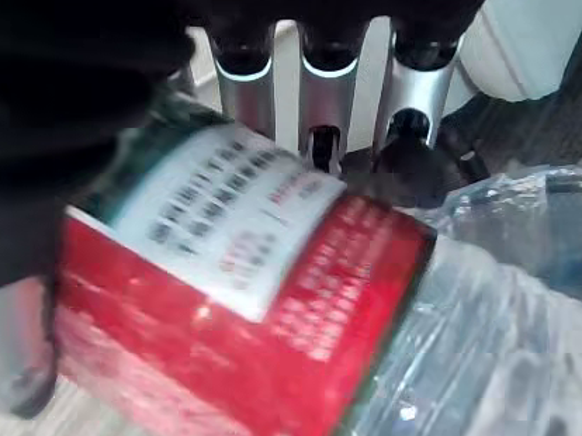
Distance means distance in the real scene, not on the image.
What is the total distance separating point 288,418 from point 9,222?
45 mm

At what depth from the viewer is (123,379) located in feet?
0.227

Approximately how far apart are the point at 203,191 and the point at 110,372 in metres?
0.035

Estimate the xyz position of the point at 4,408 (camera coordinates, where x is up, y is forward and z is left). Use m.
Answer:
(-0.039, 0.081, 0.059)

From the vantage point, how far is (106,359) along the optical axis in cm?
7.0

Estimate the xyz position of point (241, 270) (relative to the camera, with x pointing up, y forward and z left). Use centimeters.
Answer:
(-0.8, 5.9, 0.7)

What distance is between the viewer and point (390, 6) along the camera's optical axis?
76mm

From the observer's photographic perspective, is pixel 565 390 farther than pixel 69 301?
No

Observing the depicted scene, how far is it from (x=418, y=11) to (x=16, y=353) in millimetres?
96

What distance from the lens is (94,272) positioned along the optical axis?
6.7cm

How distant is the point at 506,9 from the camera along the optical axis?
37.0cm

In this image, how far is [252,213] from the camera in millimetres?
66

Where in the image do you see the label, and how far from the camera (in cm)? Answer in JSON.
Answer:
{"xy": [238, 281], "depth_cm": 6.0}

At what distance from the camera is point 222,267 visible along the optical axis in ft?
0.197

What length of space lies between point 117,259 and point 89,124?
23mm

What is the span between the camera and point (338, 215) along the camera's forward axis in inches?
2.44
